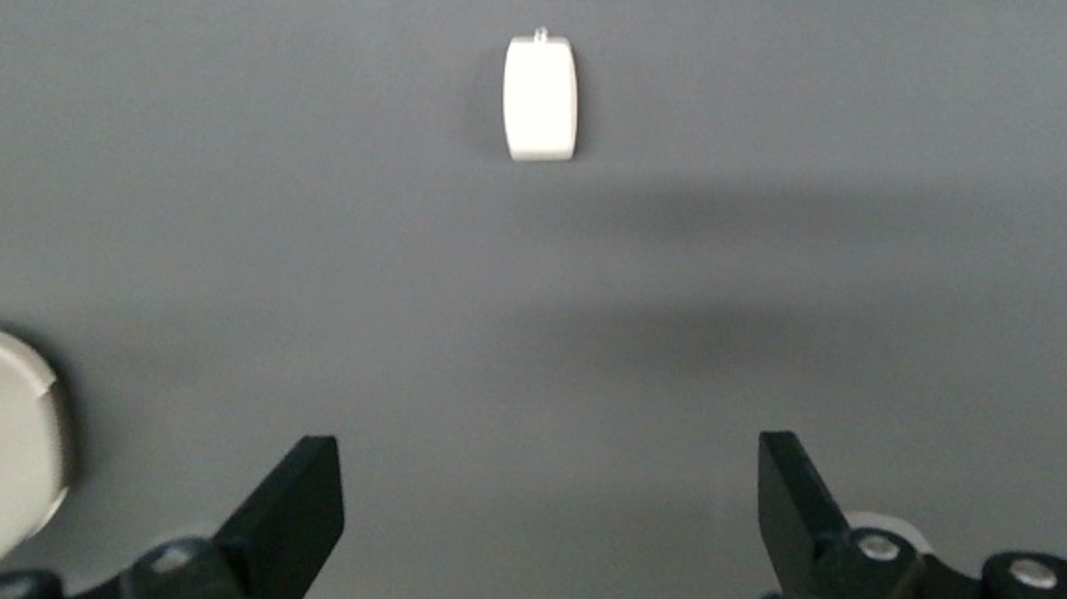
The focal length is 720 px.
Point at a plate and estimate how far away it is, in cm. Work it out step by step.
Pixel: (28, 452)
Edges: (35, 348), (35, 535)
Size in pixels = 535 - 348 = 187 px
True size: about 11.0 cm
Distance from the camera = focal length * true size / size in pixels = 720 * 11.0 / 187 = 42.4 cm
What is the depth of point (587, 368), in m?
0.439
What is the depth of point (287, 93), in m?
0.398
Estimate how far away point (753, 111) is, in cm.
40.7
